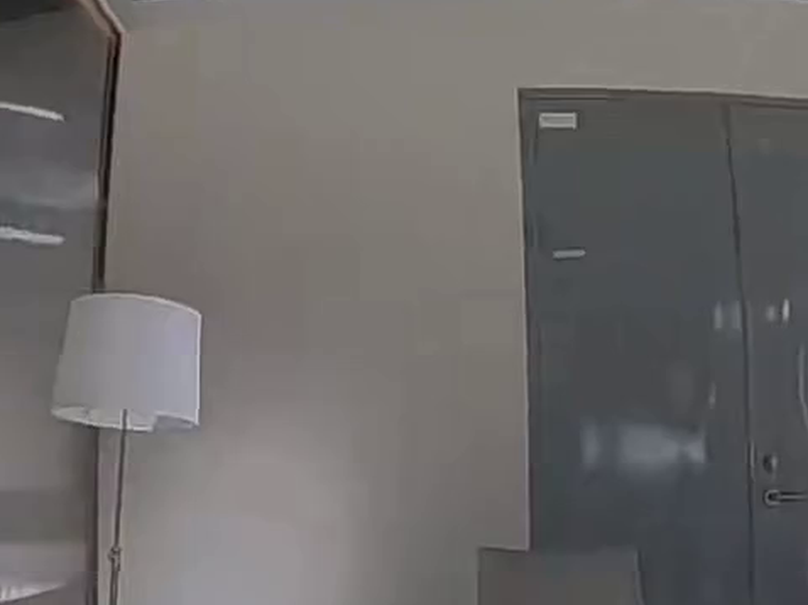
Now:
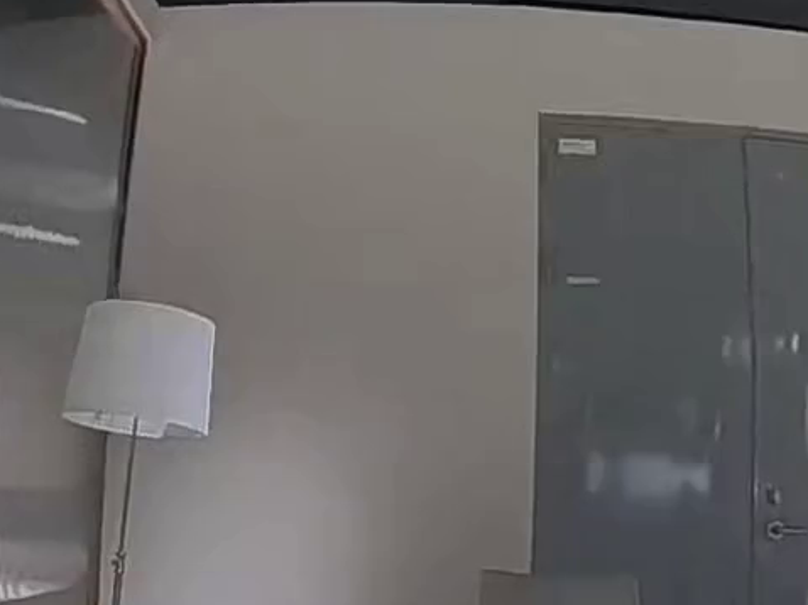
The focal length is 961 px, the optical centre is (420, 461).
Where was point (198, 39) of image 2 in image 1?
[174, 31]
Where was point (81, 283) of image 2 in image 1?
[66, 279]
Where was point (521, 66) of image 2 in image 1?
[498, 42]
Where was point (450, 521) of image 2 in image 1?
[446, 502]
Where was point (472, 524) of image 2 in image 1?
[468, 504]
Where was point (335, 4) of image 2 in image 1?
out of view
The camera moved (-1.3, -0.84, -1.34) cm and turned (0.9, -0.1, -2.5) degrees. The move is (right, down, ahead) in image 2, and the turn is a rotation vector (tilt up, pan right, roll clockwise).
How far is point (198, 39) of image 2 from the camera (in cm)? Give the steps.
Same point in image 1: (174, 31)
Lens distortion: too large to triangulate
Depth ≈ 317.5 cm
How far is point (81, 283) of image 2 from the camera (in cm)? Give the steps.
Same point in image 1: (66, 279)
Lens distortion: too large to triangulate
Depth ≈ 282.3 cm
